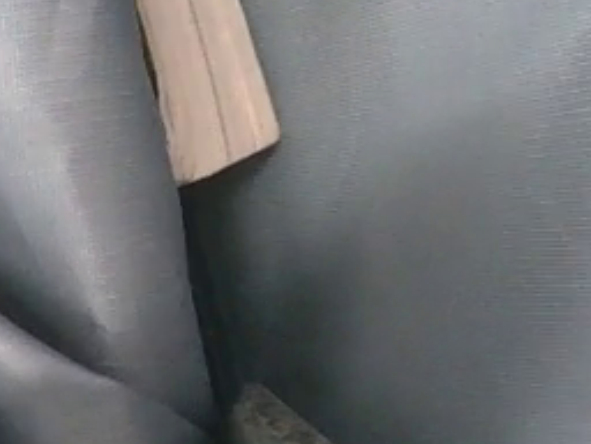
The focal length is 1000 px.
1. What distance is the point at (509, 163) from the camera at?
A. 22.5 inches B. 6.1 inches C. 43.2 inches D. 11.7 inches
B
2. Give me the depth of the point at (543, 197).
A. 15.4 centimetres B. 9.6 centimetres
A
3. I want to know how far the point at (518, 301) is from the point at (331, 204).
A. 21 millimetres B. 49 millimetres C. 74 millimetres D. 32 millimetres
D
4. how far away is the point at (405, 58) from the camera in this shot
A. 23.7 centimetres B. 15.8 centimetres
B
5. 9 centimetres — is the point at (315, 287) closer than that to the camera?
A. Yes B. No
B
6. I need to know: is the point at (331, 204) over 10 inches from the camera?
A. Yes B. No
B
